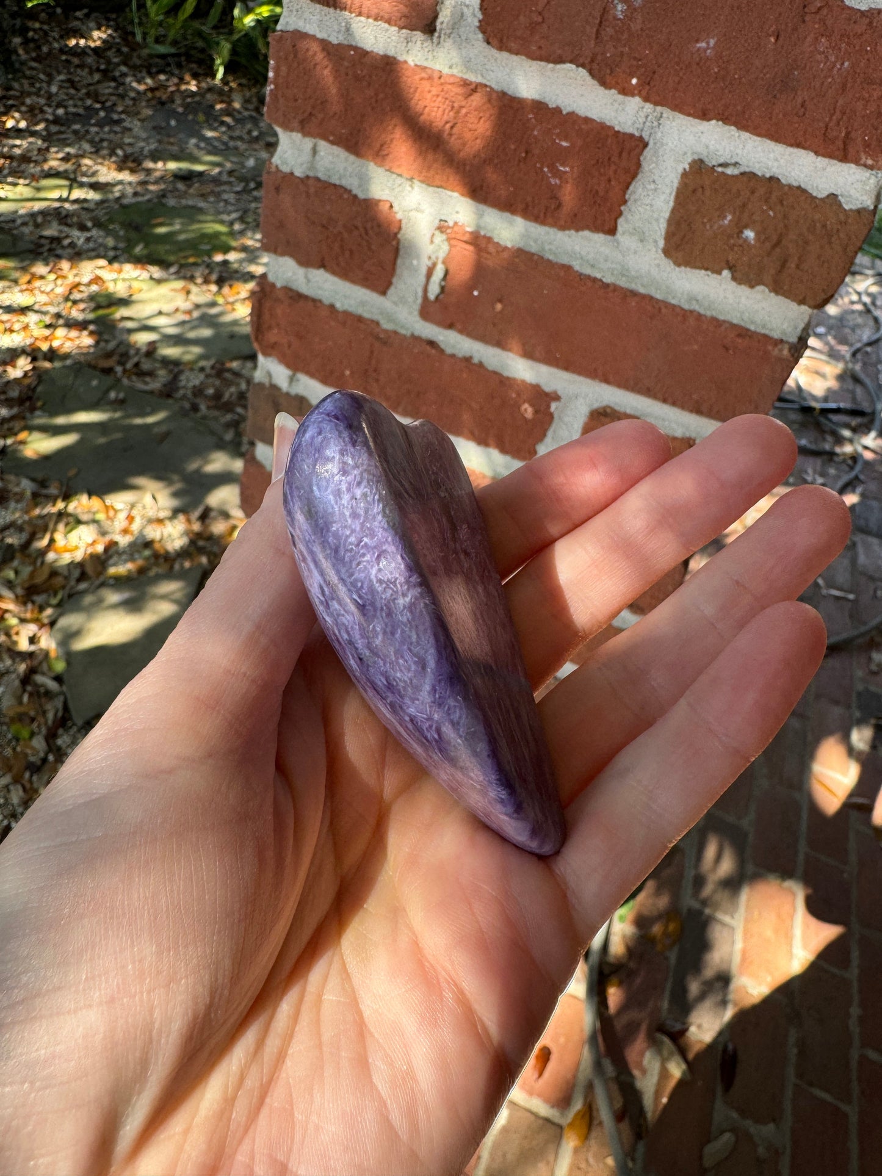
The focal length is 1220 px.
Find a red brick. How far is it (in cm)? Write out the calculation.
Pixel: (603, 331)
Edges: (448, 277), (780, 387)
Apparent size = sqrt((780 - 448)**2 + (387 - 277)**2) = 350 px
Real size ~ 18.5 cm
Depth = focal length * real size / apparent size = 1220 * 18.5 / 350 = 64.5 cm
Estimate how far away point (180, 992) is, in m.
0.48
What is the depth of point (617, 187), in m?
0.61
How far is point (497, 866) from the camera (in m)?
0.54
